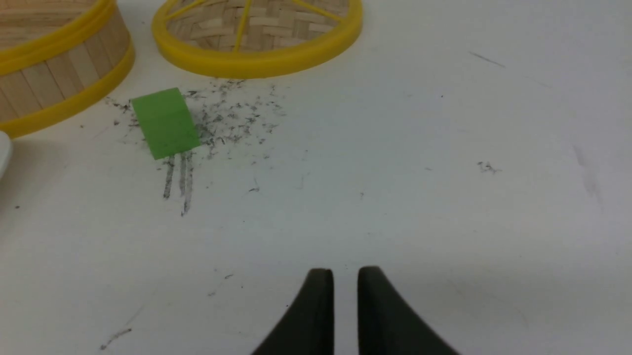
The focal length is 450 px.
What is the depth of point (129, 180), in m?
0.317
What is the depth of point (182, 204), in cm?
29.8
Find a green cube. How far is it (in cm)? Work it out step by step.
Position in the image: (163, 115)
Opposite edges: (155, 92), (177, 153)
Size in the image = √((177 - 155)² + (153 - 92)²) = 65 px
Actual size ≈ 4.6 cm
Depth = focal length · actual size / size in the image = 450 · 4.6 / 65 = 31.8 cm
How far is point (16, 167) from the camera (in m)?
0.333
